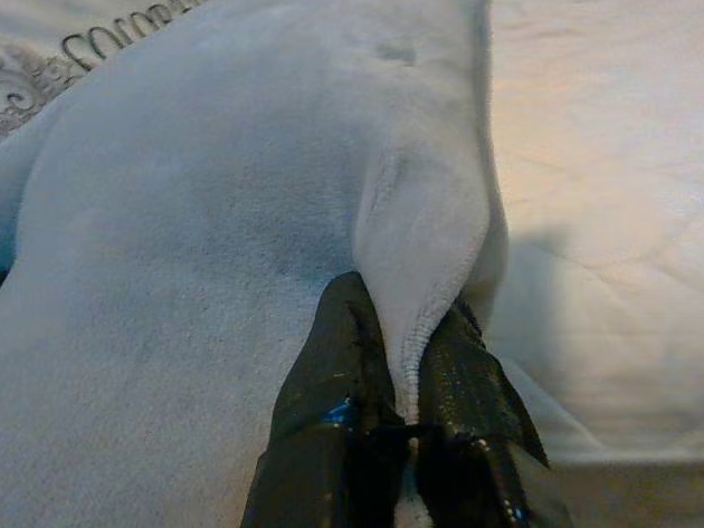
the point at (253, 24) distance to camera: 14.7 cm
the point at (657, 310) distance from viewpoint: 31.2 cm
distance from camera to the point at (265, 396): 8.9 cm
